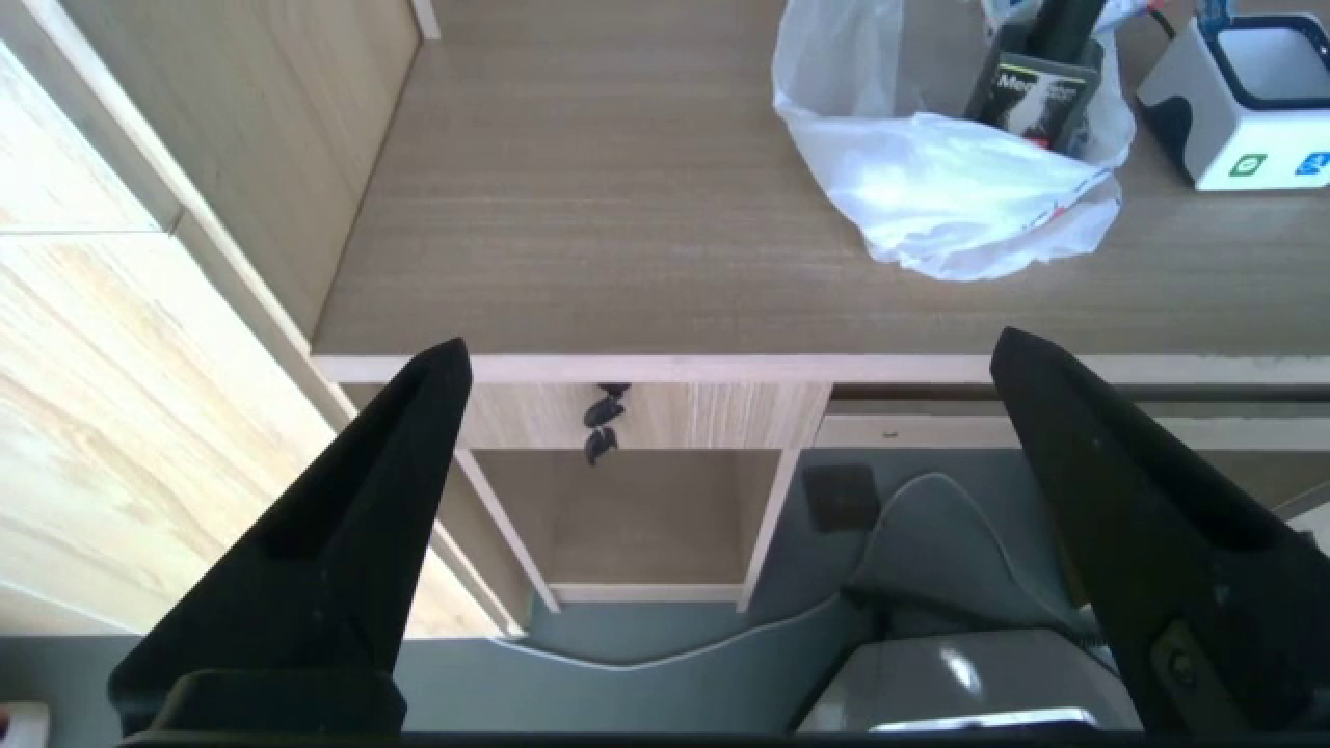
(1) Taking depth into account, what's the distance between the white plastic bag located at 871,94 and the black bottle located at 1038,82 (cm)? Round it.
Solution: about 12 centimeters
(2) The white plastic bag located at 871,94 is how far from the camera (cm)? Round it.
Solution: about 50 centimeters
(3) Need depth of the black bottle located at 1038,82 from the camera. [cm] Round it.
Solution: about 41 centimeters
